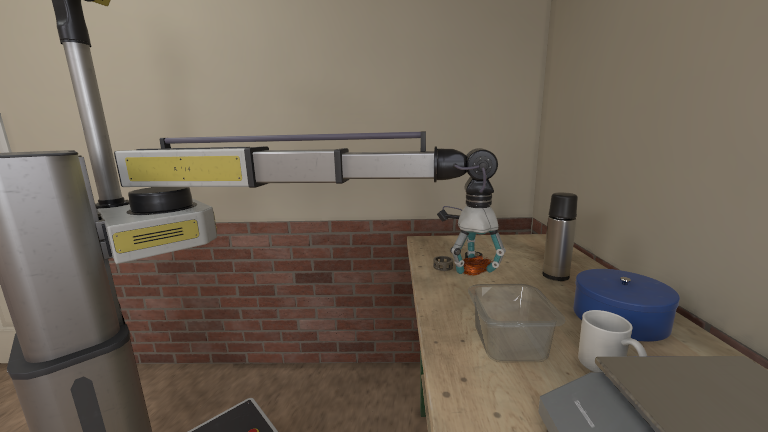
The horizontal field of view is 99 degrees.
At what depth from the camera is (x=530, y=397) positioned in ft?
1.895

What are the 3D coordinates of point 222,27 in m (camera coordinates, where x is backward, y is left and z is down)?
(-1.583, 0.770, -0.899)

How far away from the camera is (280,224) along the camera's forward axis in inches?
71.44

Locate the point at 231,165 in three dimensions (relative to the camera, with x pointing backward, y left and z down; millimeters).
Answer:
(-798, 366, -121)

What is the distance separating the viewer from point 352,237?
5.977 ft

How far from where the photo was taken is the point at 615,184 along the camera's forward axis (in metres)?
1.102

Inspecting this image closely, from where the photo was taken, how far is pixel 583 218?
129.1 centimetres

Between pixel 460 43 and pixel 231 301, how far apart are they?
185.3 cm

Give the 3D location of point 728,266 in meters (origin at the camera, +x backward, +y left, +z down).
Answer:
(-0.733, -0.761, 0.112)

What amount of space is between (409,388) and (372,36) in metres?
1.820

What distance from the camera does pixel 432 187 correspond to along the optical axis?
5.719ft

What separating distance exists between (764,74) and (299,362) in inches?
86.76

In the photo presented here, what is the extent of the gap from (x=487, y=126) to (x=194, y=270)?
1786 mm

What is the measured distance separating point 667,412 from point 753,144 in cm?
61.9

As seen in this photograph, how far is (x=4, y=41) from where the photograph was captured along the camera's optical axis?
162.3cm

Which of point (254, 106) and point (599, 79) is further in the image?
point (254, 106)

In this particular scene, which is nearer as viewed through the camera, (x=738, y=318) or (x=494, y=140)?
(x=738, y=318)

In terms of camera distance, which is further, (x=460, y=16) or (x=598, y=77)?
(x=460, y=16)

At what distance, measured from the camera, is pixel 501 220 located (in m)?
1.778

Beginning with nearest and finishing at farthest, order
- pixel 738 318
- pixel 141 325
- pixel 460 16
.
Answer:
1. pixel 738 318
2. pixel 460 16
3. pixel 141 325

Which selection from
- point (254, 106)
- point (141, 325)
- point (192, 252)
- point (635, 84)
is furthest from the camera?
point (141, 325)

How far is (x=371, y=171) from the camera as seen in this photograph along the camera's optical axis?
77.1 centimetres

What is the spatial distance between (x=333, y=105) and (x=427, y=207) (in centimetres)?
70.9
